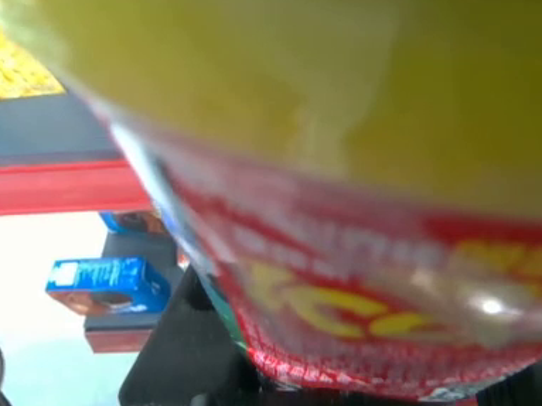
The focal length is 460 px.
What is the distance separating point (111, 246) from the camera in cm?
71.9

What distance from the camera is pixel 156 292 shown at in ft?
2.196

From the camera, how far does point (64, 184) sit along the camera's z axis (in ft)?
1.133

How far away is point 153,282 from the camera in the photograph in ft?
2.168

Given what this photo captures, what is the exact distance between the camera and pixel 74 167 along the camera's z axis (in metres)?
0.336

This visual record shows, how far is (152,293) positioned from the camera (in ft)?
2.169

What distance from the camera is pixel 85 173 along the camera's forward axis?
13.31 inches

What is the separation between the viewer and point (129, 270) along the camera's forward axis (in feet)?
2.072

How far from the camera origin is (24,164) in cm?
33.9
